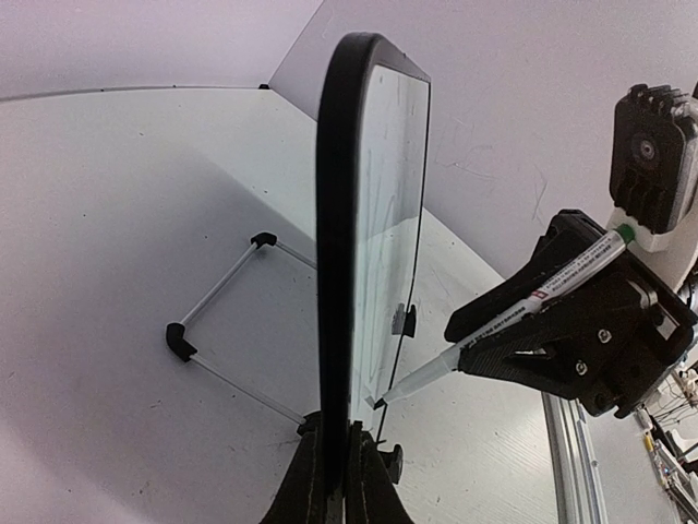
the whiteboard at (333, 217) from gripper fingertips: 69 mm
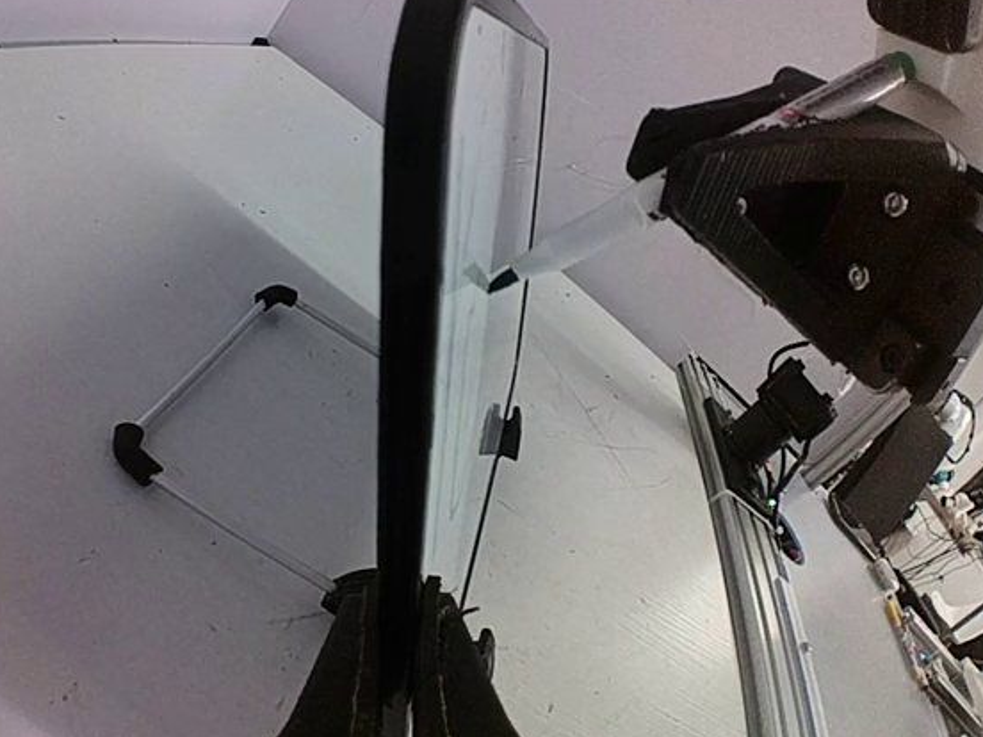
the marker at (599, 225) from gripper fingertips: 85 mm
